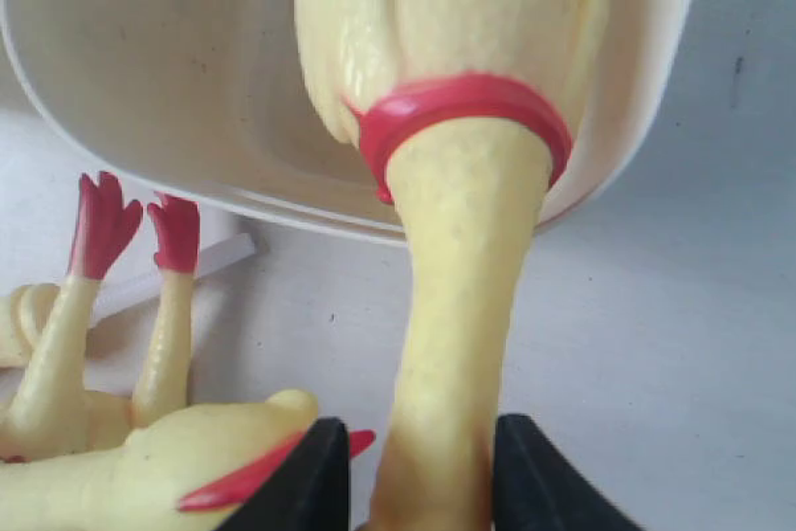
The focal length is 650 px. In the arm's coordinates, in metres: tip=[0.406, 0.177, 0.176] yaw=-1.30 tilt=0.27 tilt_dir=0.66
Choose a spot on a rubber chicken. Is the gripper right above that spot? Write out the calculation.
Rubber chicken: at (457, 96)
Where the gripper would land: (419, 466)
Error right in the picture ≈ 0.005 m
Error up in the picture ≈ 0.067 m
Picture right, in the arm's axes = (cos(yaw), sin(yaw)) = (cos(-1.30), sin(-1.30)) = (0.267, -0.964)
Picture up, in the arm's axes = (-sin(yaw), cos(yaw)) = (0.964, 0.267)
Move = error right · picture right + error up · picture up = 0.005 · (0.267, -0.964) + 0.067 · (0.964, 0.267) = (0.066, 0.013) m
New position = tip + move = (0.406, 0.177) + (0.066, 0.013) = (0.472, 0.190) m
Distance to move = √(0.066² + 0.013²) = 0.067 m
Lined up (within 0.02 m)? 0.067 ≥ 0.02, so no
